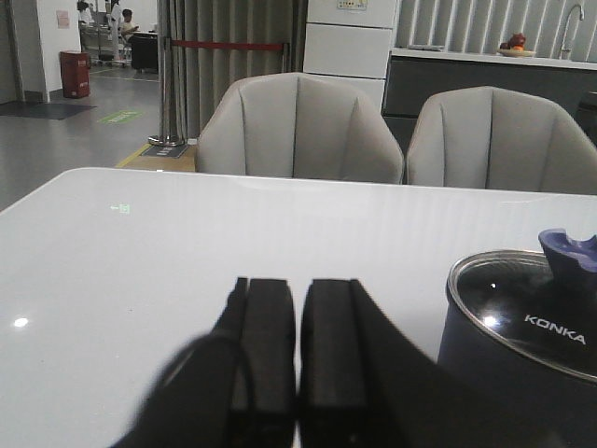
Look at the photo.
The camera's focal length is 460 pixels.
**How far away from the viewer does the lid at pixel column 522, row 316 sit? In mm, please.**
303 mm

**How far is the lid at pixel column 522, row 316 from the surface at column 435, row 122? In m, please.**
0.881 m

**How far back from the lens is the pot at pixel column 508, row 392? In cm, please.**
29.0 cm

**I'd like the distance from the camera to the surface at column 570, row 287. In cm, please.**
31.6 cm

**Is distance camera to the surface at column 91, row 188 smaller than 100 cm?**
yes

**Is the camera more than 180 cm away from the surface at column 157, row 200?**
no

